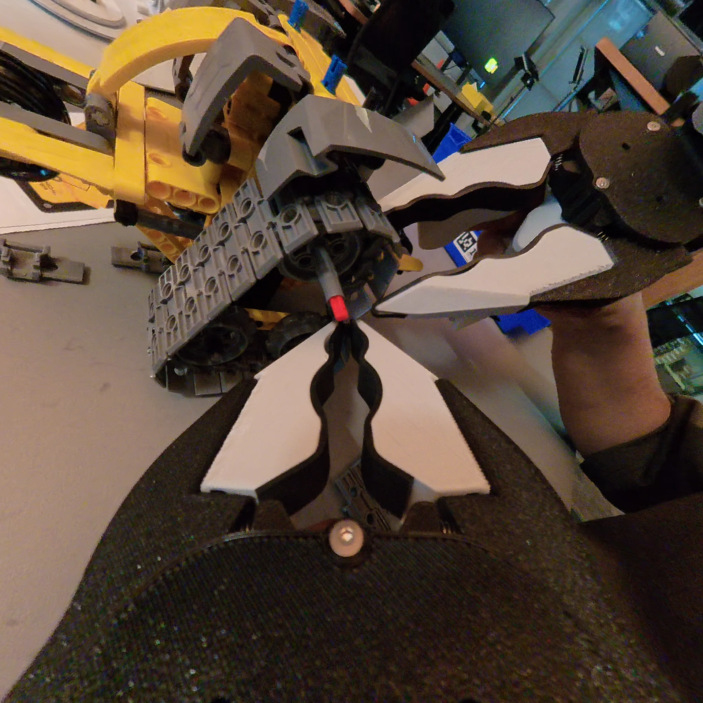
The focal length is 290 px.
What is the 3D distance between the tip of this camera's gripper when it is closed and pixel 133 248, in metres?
0.128

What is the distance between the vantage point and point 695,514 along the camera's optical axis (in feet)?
0.674

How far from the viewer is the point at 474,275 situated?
0.408ft

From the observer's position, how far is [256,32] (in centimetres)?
8.1

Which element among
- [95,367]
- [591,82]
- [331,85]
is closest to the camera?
[331,85]

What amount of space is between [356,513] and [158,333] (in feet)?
0.421

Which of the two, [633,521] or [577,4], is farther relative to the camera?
[577,4]

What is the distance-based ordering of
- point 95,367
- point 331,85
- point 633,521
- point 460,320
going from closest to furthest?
point 331,85 < point 95,367 < point 460,320 < point 633,521

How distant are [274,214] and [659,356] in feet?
18.465

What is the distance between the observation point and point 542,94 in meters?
4.733

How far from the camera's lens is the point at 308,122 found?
79mm

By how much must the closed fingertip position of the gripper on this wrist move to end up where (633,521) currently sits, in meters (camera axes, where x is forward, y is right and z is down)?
(0.082, 0.224, 0.150)

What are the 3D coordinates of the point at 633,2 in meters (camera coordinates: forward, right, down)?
(3.951, 3.779, -4.677)

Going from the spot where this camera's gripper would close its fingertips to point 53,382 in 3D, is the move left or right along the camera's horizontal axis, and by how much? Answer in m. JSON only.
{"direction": "left", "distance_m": 0.118}

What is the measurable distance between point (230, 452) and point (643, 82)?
176.8cm

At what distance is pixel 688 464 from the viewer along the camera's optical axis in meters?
0.237

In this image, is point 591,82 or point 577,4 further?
point 577,4

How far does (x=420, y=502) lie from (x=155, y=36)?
14.1 cm

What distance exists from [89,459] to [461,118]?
5.192 metres

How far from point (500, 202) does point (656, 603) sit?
264 mm

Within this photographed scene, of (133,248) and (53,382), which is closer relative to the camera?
(53,382)

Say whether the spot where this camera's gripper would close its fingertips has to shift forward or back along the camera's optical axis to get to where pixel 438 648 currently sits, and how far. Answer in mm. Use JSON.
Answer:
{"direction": "back", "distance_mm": 112}

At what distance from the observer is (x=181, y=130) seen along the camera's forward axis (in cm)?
9.1

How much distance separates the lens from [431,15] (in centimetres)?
153.6

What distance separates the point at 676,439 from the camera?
0.244 m

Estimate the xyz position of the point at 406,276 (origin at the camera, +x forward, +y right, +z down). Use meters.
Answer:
(0.333, 0.062, -0.085)

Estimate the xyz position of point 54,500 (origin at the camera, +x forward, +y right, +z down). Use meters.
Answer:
(0.102, -0.103, 0.051)
